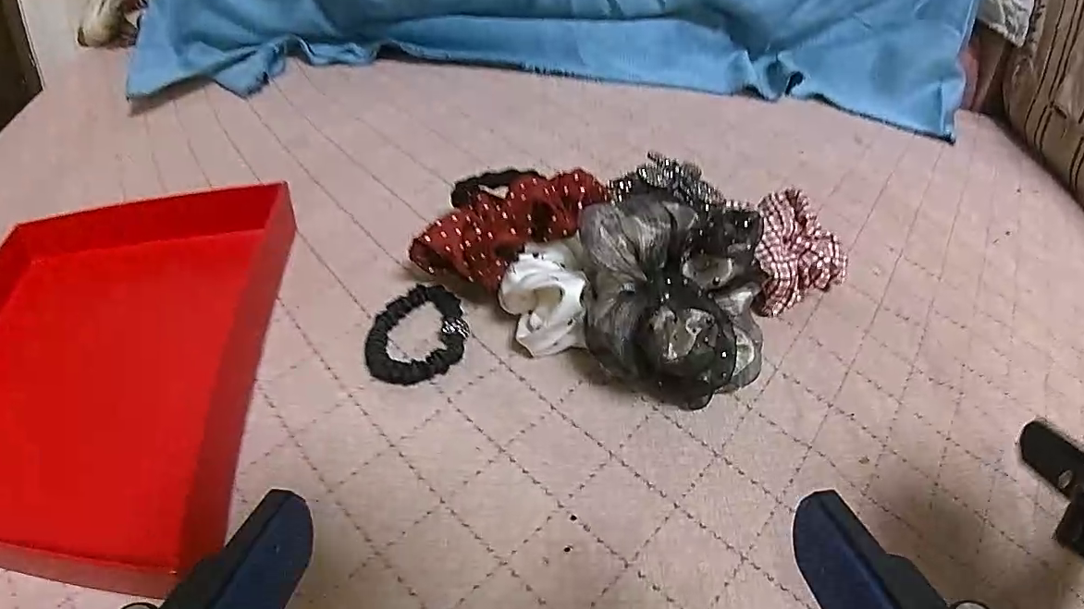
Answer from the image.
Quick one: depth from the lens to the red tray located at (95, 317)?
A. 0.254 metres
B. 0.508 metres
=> A
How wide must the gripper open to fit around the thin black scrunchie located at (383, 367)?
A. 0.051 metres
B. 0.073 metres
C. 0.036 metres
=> A
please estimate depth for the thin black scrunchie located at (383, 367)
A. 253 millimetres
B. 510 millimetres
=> A
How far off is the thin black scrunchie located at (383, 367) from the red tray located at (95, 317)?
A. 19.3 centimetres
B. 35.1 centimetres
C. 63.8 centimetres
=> A
